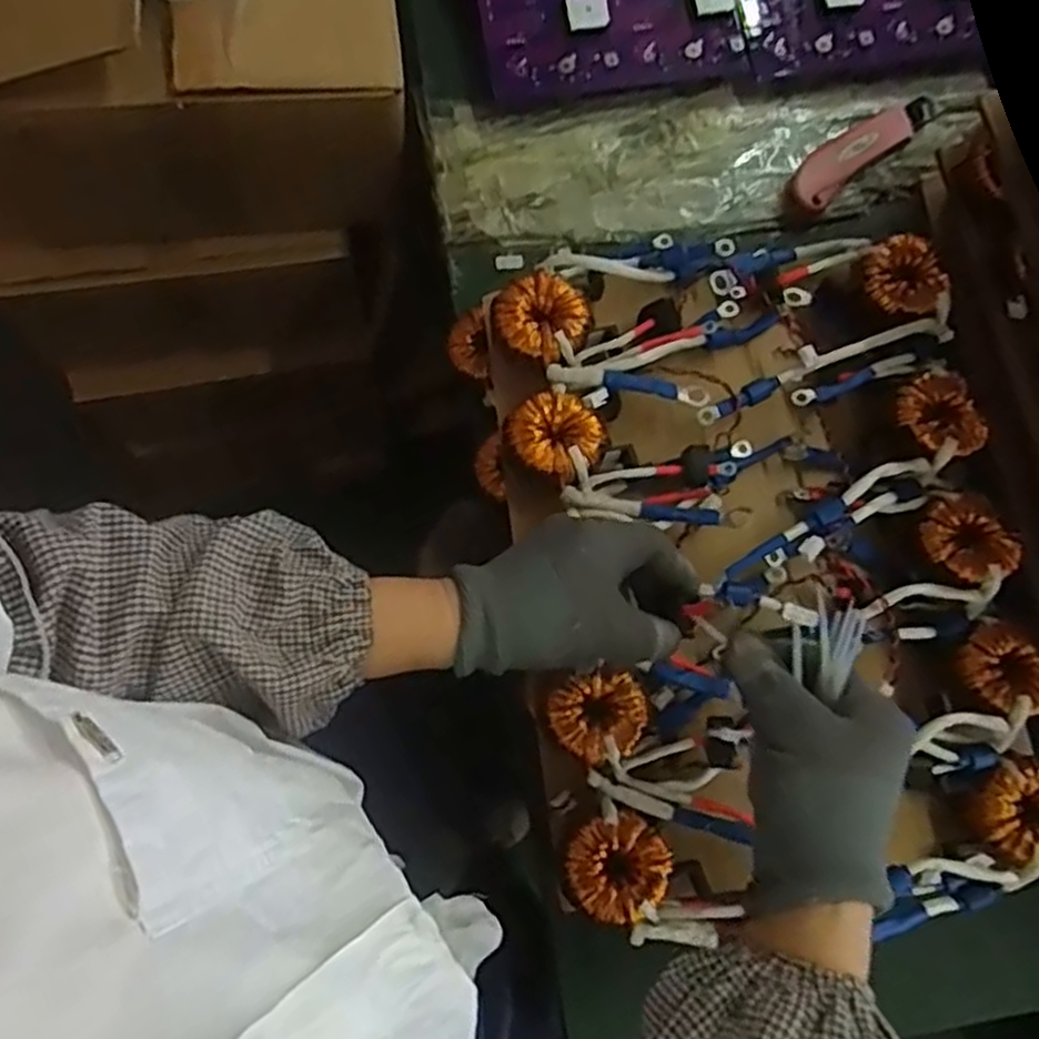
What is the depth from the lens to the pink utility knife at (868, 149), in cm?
63.9
